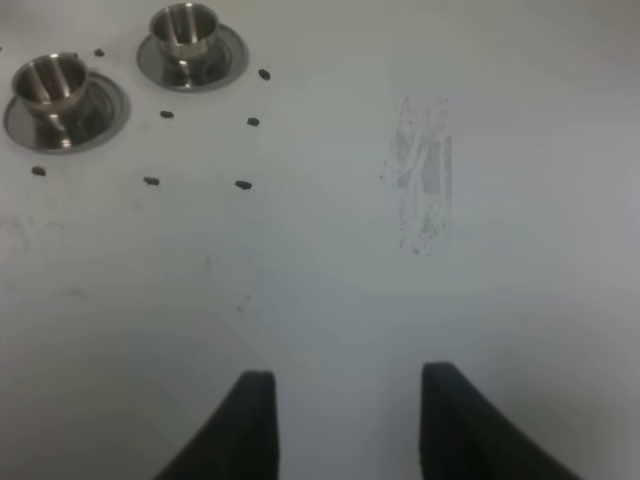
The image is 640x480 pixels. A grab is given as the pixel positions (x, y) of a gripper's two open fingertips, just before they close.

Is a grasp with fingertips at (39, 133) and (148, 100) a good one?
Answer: No

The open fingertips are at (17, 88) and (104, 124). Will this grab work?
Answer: Yes

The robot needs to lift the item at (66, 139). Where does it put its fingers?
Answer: [[5, 129], [114, 93]]

